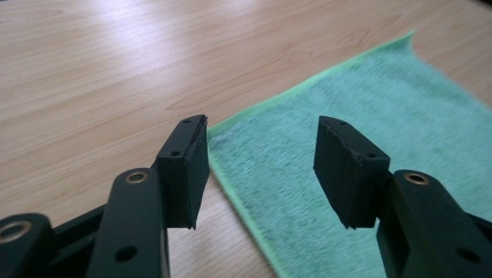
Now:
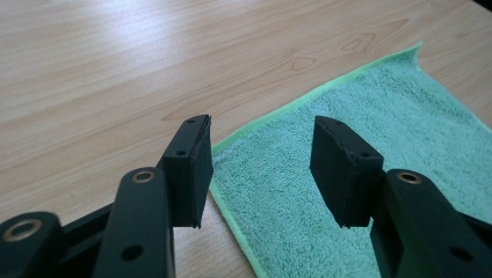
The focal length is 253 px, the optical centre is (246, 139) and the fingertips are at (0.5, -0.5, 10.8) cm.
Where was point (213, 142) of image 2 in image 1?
[214, 123]
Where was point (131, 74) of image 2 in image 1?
[137, 71]
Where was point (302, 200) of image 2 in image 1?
[302, 178]
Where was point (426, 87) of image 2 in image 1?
[421, 73]
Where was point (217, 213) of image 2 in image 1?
[220, 191]
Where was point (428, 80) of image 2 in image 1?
[424, 66]
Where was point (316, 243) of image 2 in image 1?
[317, 217]
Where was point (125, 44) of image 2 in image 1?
[131, 45]
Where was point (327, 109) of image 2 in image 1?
[324, 95]
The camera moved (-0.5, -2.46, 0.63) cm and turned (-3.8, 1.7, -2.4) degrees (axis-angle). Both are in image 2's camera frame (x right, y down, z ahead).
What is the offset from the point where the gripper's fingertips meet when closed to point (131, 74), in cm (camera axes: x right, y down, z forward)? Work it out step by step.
Match in image 1: (137, 71)
Lens distortion: small
Without the rotation = (137, 71) rotated by (3.8, -1.7, 2.4) degrees = (129, 47)
Shift in y = 47 - 74 = -27 px
Pixels from centre = 47 - 139 = -92 px
Depth = (focal length · move down - pixels from centre · move ahead) / shift = (253 · (-2.46) - (-92) · 0.63) / (-27) = (-622.38 - (-57.96)) / (-27) = -564.42 / (-27) = 20.9 cm
Right of the camera = (x - centre x) · depth / focal length = (131 - 246) · 20.9 / 253 = -9.5 cm
Down from the camera = (y - centre y) · depth / focal length = (74 - 139) · 20.9 / 253 = -5.4 cm
From the fingertips = (right, down, depth) - fingertips = (-9.5, -5.4, 20.9) - (0.5, -0.5, 10.8) = (-10.0, -4.9, 10.1) cm
Between the fingers? no
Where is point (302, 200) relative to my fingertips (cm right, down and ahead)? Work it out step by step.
Match in image 1: (302, 178)
Lens distortion: small
Without the rotation = (302, 178) rotated by (3.8, -1.7, 2.4) degrees = (292, 163)
Shift in y = 163 - 200 = -37 px
Pixels from centre = 163 - 139 = 24 px
Depth = (focal length · move down - pixels from centre · move ahead) / shift = (253 · (-2.46) - 24 · 0.63) / (-37) = (-622.38 - 15.12) / (-37) = -637.5 / (-37) = 17.2 cm
Right of the camera = (x - centre x) · depth / focal length = (302 - 246) · 17.2 / 253 = 3.8 cm
Down from the camera = (y - centre y) · depth / focal length = (200 - 139) · 17.2 / 253 = 4.1 cm
From the fingertips = (right, down, depth) - fingertips = (3.8, 4.1, 17.2) - (0.5, -0.5, 10.8) = (3.3, 4.6, 6.4) cm
Between the fingers? no
